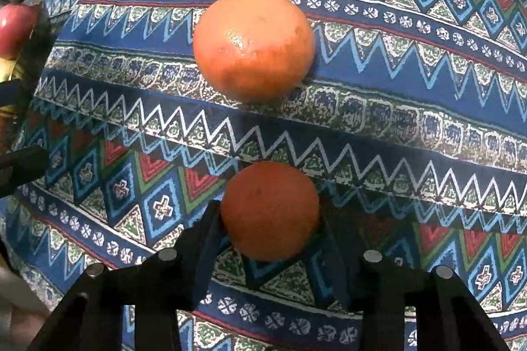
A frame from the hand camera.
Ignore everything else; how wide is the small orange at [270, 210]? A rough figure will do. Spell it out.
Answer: four centimetres
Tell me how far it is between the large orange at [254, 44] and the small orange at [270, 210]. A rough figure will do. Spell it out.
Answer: seven centimetres
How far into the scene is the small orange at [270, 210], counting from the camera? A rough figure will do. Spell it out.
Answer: nine centimetres
